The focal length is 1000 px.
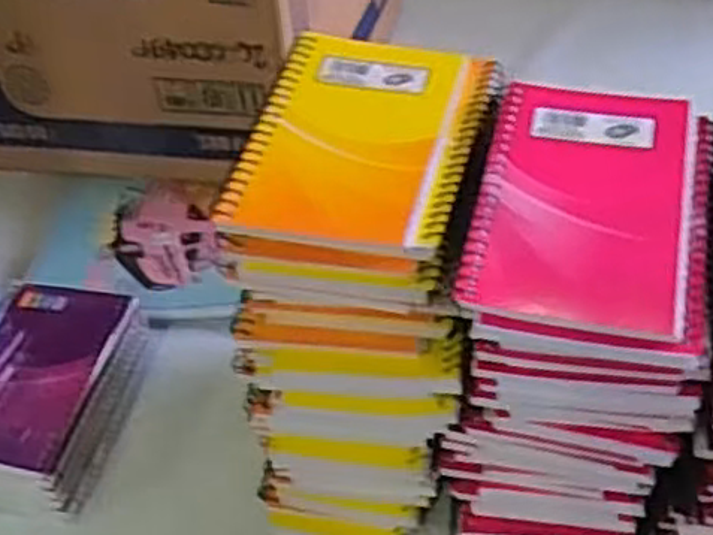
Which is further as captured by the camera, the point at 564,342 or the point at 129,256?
the point at 129,256

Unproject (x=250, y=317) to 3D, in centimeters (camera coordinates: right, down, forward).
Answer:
(-4.7, 2.2, 44.2)

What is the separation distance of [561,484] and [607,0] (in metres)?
0.605

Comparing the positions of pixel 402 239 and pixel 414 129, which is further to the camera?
pixel 414 129

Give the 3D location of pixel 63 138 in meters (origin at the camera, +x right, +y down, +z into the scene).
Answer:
(-0.222, -0.098, 0.764)

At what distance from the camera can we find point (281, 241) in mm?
402

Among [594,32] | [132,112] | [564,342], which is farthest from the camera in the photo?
[594,32]

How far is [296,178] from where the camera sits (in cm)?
41.8

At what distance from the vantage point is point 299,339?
0.441 m

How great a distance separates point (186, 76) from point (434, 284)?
0.367 meters

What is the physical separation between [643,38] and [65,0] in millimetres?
506

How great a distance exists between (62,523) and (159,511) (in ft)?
0.194

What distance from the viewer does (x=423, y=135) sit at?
430 millimetres

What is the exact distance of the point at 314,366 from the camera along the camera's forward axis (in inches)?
17.49

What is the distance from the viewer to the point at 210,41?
67.2 centimetres

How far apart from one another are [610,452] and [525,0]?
631 millimetres

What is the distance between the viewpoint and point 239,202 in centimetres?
41.2

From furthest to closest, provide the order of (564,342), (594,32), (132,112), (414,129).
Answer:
(594,32) → (132,112) → (414,129) → (564,342)

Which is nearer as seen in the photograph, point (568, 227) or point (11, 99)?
point (568, 227)

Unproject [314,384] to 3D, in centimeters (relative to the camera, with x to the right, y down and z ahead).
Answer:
(-1.9, 5.4, 45.5)

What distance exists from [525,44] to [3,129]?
0.459 meters

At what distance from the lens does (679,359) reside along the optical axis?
1.163 feet

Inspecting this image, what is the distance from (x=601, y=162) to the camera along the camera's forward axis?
0.409 metres
